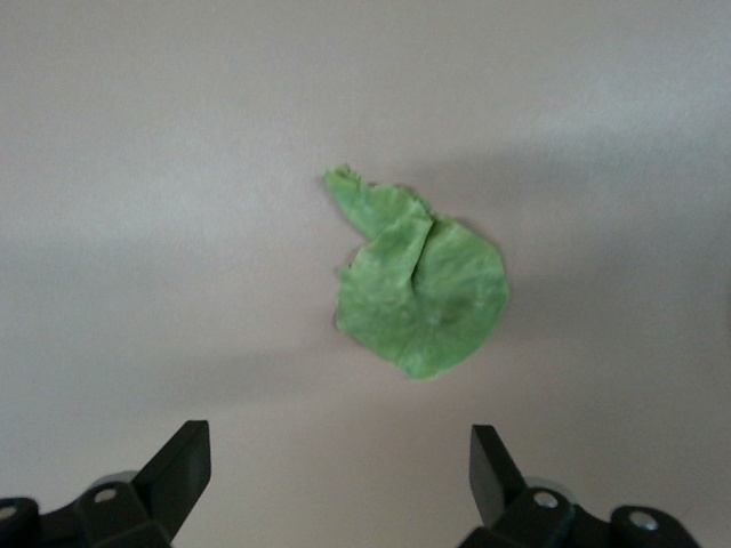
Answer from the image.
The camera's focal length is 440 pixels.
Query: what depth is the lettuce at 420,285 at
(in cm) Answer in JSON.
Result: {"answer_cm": 28}
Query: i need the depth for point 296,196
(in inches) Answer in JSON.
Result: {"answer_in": 11}
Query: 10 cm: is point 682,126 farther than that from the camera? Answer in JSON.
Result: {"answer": true}
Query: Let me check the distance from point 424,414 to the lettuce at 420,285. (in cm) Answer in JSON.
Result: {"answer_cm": 9}
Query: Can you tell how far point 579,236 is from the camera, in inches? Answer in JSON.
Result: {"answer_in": 11}
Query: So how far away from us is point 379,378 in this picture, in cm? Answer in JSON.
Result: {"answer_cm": 30}
